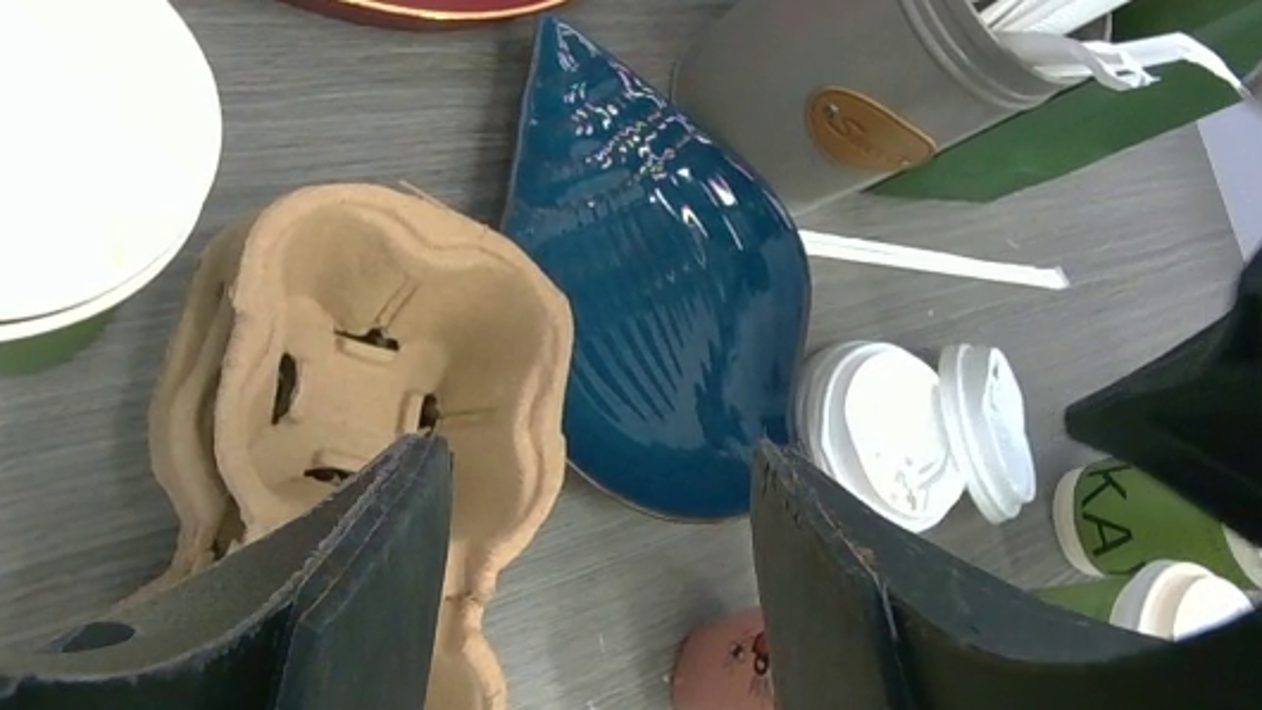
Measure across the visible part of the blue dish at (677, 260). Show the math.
Actual size ~ 19.7 cm
Edge pixels: (598, 49), (733, 516)
Apparent size = sqrt((733 - 598)**2 + (516 - 49)**2) = 486 px
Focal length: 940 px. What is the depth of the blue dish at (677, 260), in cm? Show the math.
Depth = focal length * actual size / apparent size = 940 * 19.7 / 486 = 38.1 cm
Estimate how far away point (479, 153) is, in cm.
38.1
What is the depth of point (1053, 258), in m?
0.574
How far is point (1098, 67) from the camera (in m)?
0.311
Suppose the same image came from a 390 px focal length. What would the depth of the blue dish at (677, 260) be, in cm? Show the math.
Depth = focal length * actual size / apparent size = 390 * 19.7 / 486 = 15.8 cm
